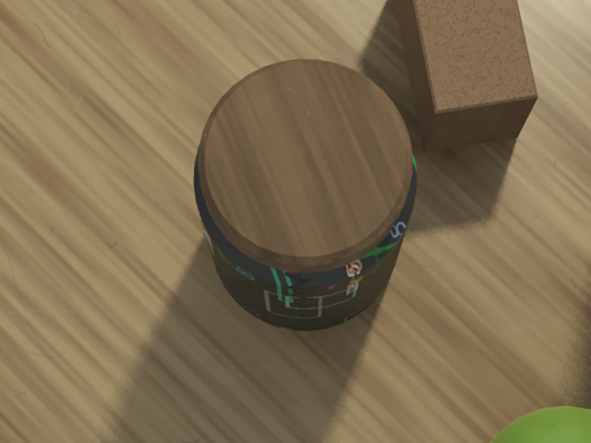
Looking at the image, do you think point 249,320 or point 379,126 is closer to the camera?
point 379,126

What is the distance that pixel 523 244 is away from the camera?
0.502 meters

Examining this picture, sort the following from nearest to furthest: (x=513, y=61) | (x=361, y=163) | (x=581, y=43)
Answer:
(x=361, y=163)
(x=513, y=61)
(x=581, y=43)

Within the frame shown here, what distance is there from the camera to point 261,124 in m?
0.401

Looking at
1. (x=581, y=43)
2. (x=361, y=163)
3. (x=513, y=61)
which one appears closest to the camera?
(x=361, y=163)

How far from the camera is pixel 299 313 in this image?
17.91 inches

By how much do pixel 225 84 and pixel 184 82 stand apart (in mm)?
15

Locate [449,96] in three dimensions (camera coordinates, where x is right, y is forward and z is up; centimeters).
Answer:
(5.0, 46.5, 4.1)

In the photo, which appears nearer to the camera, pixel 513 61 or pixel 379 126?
pixel 379 126

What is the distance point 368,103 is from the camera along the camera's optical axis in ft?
1.320

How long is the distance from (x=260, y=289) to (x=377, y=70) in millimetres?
122

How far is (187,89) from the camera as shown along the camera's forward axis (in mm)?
516

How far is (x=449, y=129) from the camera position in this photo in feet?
1.593

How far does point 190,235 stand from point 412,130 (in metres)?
0.088

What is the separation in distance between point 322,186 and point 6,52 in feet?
0.573

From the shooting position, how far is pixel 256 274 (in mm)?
411

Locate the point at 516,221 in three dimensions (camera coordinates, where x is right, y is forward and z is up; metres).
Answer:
(0.078, 0.504, 0.000)

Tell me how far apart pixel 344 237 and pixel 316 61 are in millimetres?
52

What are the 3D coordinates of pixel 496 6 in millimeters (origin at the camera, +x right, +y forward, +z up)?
(66, 472, 71)

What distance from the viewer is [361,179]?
0.397 m

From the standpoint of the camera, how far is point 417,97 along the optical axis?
501 mm

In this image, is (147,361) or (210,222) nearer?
(210,222)

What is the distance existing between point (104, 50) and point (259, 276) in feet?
0.479
